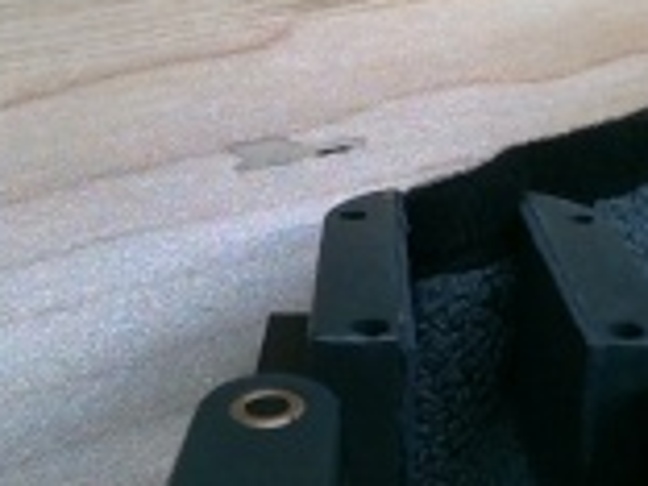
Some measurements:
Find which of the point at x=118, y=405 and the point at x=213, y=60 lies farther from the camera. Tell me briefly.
the point at x=213, y=60

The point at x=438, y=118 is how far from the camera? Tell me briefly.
Roughly 5.2 inches from the viewpoint.

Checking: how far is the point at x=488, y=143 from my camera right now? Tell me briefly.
5.2 inches, roughly.

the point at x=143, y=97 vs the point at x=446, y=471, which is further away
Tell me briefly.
Farther: the point at x=143, y=97

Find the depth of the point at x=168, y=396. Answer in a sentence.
I'd say 4.0 inches.

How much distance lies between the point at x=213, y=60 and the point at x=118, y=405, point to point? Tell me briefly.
approx 2.0 inches

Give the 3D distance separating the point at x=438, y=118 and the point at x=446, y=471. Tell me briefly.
Roughly 2.4 inches in a straight line.

